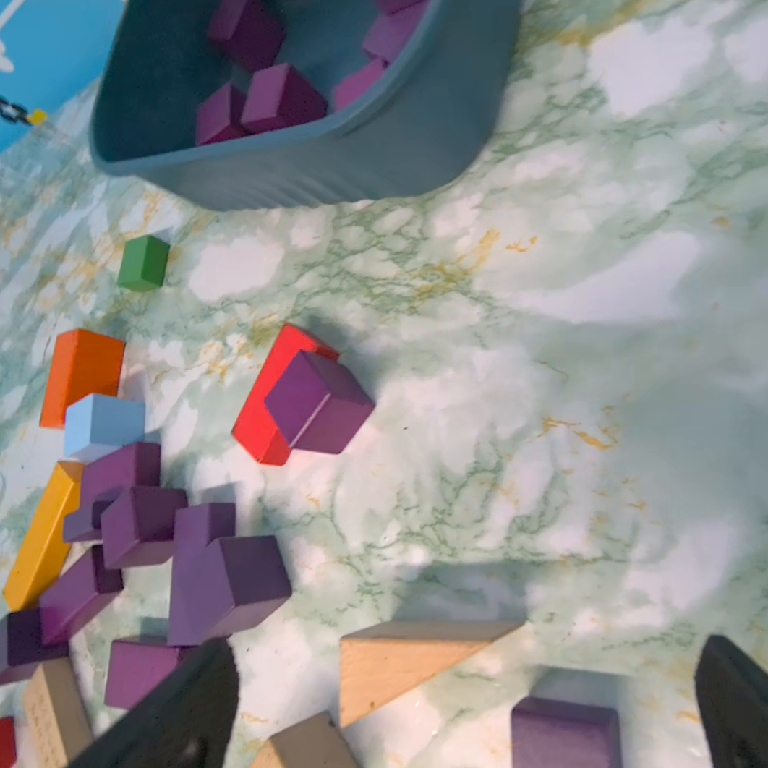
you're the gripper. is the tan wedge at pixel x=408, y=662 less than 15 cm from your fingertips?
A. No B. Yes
B. Yes

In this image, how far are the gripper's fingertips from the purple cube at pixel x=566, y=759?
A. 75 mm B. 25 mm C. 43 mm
A. 75 mm

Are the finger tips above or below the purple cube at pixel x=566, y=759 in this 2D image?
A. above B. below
A. above

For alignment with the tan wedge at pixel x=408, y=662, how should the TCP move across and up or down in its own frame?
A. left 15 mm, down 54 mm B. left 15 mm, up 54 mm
A. left 15 mm, down 54 mm

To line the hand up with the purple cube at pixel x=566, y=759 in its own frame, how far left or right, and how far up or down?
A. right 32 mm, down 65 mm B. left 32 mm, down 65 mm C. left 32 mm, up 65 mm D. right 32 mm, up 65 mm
A. right 32 mm, down 65 mm

